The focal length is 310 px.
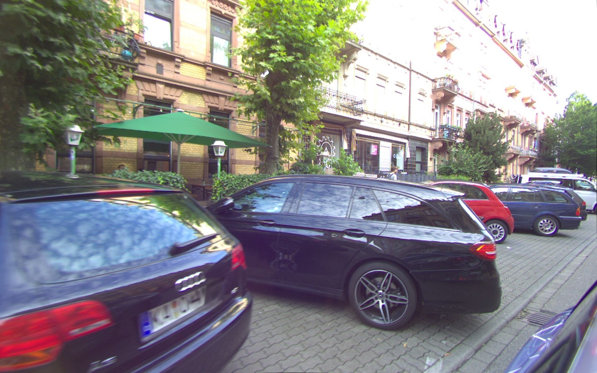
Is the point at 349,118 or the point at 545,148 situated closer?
the point at 349,118

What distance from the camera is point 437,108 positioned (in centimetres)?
2465

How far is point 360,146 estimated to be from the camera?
2226 centimetres

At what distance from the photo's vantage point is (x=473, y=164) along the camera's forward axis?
844 inches

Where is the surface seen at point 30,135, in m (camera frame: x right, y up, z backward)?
(-4.80, 0.83, -5.60)

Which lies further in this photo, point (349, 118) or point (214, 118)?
point (349, 118)

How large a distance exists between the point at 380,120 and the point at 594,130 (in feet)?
118

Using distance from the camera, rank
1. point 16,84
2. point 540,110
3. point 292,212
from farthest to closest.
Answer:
point 540,110 → point 16,84 → point 292,212

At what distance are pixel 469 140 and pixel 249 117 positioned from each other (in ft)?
63.1

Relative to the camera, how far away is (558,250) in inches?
275

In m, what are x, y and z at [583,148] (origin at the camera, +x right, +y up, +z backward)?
(36.03, 4.17, -38.43)

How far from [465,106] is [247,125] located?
22941 millimetres

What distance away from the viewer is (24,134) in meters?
5.76

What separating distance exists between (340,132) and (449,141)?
41.4ft

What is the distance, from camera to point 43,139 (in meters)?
6.68

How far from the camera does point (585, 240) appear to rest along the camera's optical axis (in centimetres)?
834

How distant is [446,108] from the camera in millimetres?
24866

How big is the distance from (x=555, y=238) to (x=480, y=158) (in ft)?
50.4

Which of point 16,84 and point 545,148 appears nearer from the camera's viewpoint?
point 16,84

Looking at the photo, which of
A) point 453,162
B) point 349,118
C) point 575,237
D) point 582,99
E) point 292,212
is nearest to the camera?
point 292,212

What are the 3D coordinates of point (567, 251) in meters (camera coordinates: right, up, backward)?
(6.13, -1.48, -6.93)

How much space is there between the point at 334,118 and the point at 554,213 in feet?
33.0

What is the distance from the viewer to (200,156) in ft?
38.8
